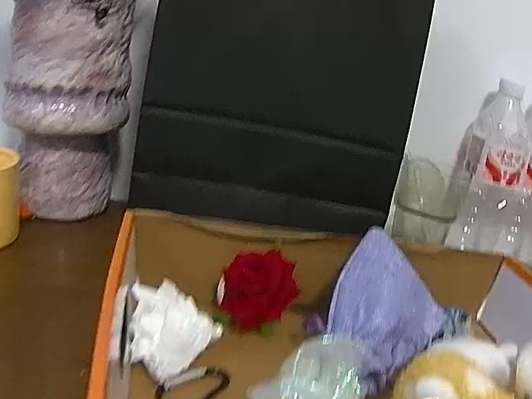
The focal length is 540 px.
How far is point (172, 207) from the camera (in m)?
0.523
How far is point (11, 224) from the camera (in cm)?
46.8
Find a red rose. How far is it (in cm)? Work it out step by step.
Pixel: (256, 288)
Edges: (230, 317), (283, 257)
Apparent span = √((283 − 230)² + (317 − 257)²) = 80 px
Actual span ≈ 5.7 cm
Distance = focal length × actual span ÷ apparent span = 540 × 5.7 ÷ 80 = 38.5 cm
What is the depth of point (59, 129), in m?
0.483
